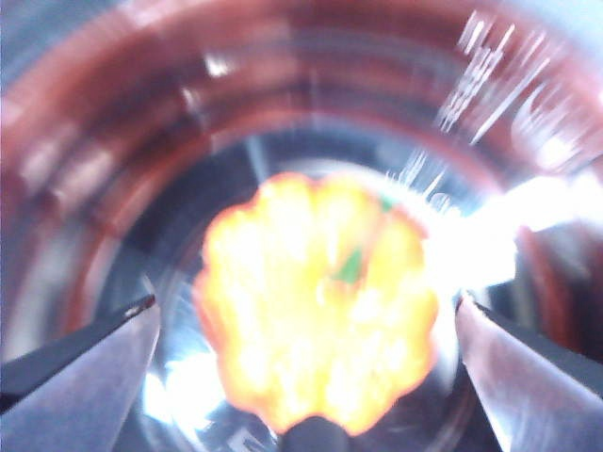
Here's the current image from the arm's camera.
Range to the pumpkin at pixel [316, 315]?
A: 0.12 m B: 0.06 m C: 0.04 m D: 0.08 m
A
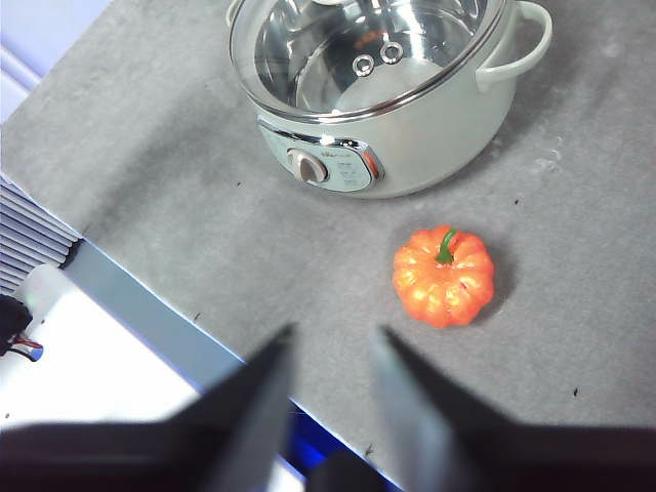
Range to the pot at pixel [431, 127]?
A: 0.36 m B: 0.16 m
A
